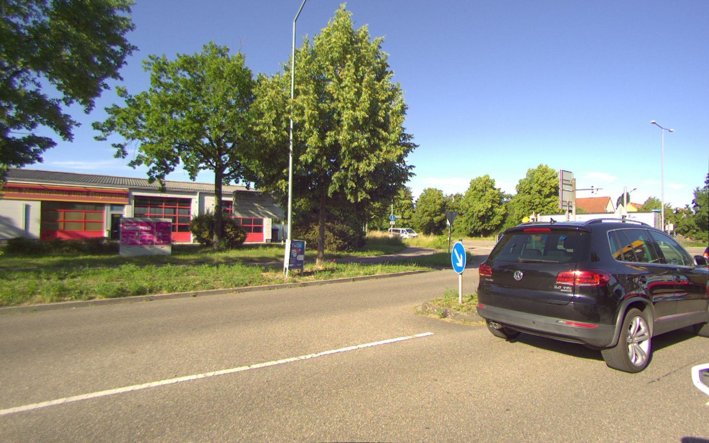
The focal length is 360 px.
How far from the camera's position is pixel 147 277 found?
32.8 feet

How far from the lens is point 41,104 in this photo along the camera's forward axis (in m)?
8.84

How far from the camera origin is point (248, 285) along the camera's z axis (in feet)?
33.0

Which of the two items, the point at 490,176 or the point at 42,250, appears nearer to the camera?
the point at 42,250

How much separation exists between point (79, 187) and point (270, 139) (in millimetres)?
20942

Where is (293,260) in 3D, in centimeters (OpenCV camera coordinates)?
(-207, 111, 1172)

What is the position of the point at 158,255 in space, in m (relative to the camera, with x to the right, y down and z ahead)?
(-8.79, 1.32, 16.07)

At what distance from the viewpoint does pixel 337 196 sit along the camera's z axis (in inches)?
633

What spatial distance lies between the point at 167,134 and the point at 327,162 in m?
9.09

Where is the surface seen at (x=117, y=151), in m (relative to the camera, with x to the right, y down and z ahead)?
(-10.83, -3.15, 16.45)

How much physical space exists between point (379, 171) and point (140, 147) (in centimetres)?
1024

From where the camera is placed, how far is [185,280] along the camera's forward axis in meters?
9.72

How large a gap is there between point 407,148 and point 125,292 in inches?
382

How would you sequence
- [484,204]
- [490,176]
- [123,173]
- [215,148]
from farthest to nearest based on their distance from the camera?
[490,176]
[484,204]
[123,173]
[215,148]

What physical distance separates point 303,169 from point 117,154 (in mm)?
9853

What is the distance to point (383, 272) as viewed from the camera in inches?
530

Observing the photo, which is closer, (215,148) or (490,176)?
(215,148)

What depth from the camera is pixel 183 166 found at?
16.5 m

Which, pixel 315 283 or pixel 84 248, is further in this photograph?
pixel 84 248

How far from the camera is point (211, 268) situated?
11.3 metres

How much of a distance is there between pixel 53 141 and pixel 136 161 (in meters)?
3.62

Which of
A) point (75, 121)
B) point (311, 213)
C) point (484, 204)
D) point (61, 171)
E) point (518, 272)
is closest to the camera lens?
point (518, 272)

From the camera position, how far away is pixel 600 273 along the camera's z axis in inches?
155
